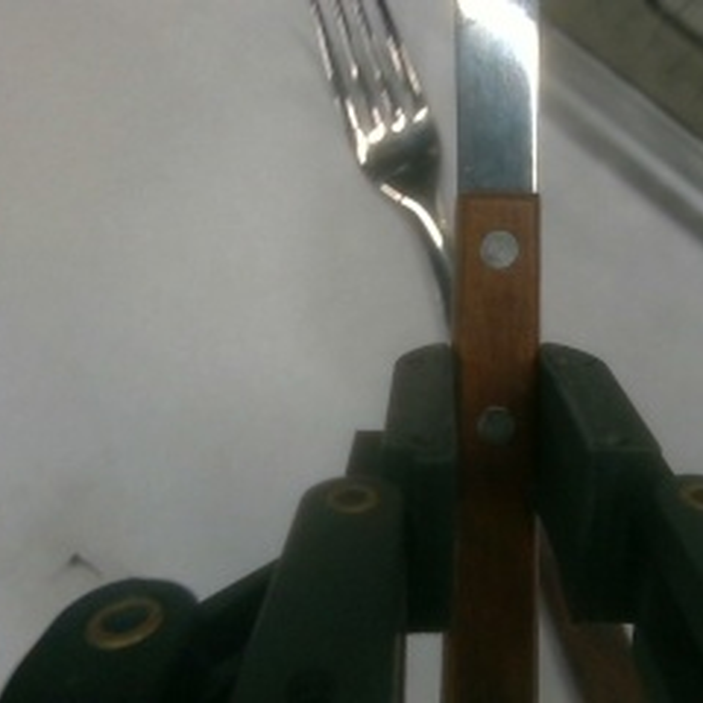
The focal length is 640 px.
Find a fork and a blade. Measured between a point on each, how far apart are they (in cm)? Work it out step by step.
Fork: at (376, 89), depth ≈ 18.3 cm
Blade: at (487, 54), depth ≈ 9.1 cm
Offset across the image ≈ 4.1 cm
Depth offset = 18.3 - 9.1 = 9.2 cm
Straight-line distance = √(offset across the image² + depth offset²) = √(4.1² + 9.2²) = 10.1 cm
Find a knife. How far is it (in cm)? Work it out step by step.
Pixel: (493, 628)
Edge pixels: (455, 351), (537, 351)
Size in pixels = 537 - 455 = 82 px
Physical size ≈ 1.1 cm
Depth = focal length · physical size / size in pixels = 640 · 1.1 / 82 = 8.6 cm
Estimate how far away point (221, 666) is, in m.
0.06
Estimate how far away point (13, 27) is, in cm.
18.5
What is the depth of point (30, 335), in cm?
17.1
